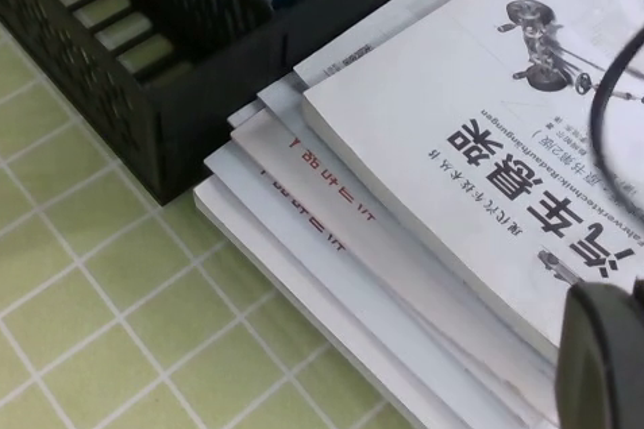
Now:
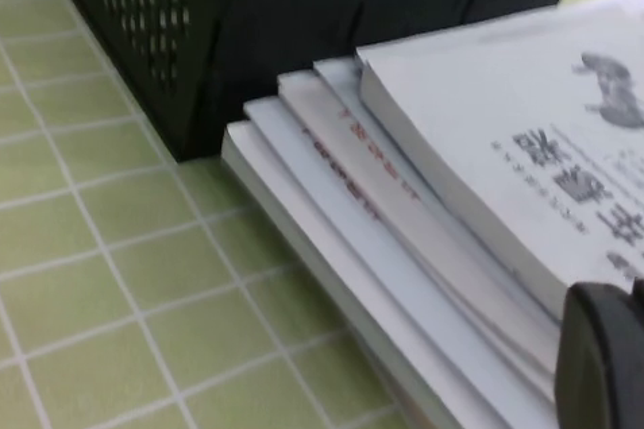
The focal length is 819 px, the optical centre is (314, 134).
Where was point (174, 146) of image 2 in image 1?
[153, 191]
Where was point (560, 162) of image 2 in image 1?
[493, 155]
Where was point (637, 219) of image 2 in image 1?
[565, 203]
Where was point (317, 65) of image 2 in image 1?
[261, 95]
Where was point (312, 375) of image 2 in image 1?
[316, 387]
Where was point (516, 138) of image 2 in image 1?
[451, 138]
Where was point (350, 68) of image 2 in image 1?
[291, 86]
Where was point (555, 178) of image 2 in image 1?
[489, 176]
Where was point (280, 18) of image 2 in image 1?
[212, 88]
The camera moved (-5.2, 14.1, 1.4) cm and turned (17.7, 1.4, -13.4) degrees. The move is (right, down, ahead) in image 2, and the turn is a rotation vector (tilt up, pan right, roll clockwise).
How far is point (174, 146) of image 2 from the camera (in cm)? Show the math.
Match in image 1: (153, 191)
Lens distortion: small
Corrected for the turn = (153, 191) rotated by (-17.7, -1.4, 13.4) degrees = (80, 412)
Disparity in y = 412 - 146 = 266 px
Pixels from centre = 412 - 134 = 278 px
Depth = (focal length * move down - pixels from centre * move ahead) / disparity = (819 * 14.1 - 278 * 1.4) / 266 = (11547.9 - 389.2) / 266 = 11158.7 / 266 = 42.0 cm
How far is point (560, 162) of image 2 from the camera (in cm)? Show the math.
Match in image 1: (493, 155)
Lens distortion: small
Corrected for the turn = (493, 155) rotated by (-17.7, -1.4, 13.4) degrees = (442, 458)
Disparity in y = 458 - 162 = 296 px
Pixels from centre = 458 - 134 = 324 px
Depth = (focal length * move down - pixels from centre * move ahead) / disparity = (819 * 14.1 - 324 * 1.4) / 296 = (11547.9 - 453.6) / 296 = 11094.3 / 296 = 37.5 cm
